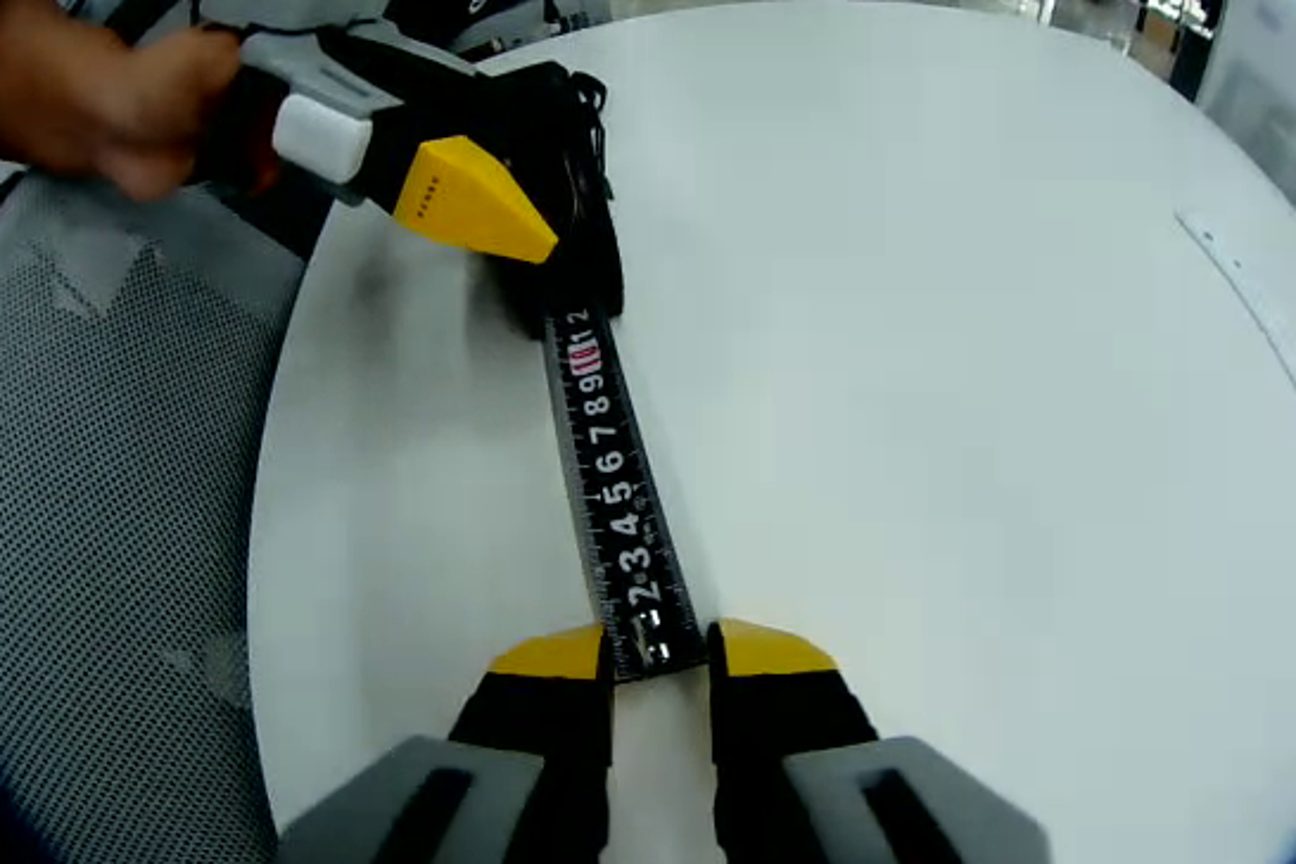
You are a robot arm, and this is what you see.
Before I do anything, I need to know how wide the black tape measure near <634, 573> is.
23 mm.

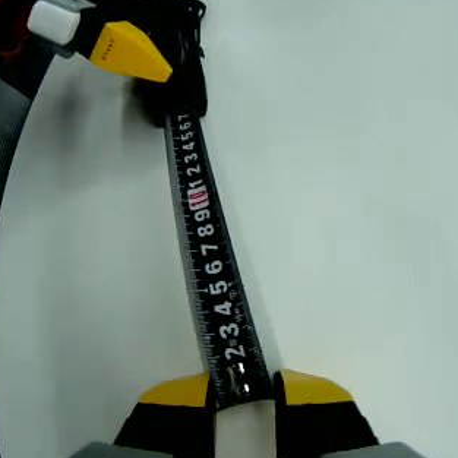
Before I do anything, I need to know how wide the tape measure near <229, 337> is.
23 mm.

